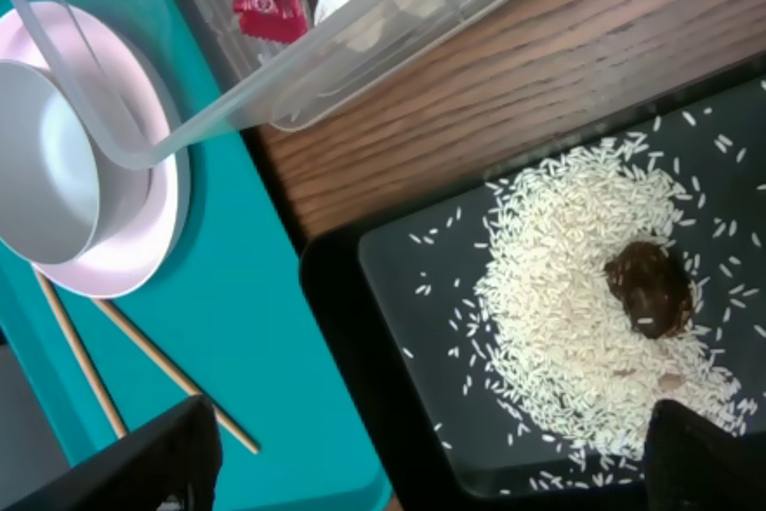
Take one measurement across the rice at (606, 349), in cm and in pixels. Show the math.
Real size: about 15.1 cm
Edge pixels: (552, 160), (637, 458)
Size in pixels = sqrt((637 - 552)^2 + (458 - 160)^2) = 310 px
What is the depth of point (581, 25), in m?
0.239
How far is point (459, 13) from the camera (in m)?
0.245
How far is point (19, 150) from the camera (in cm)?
37.4
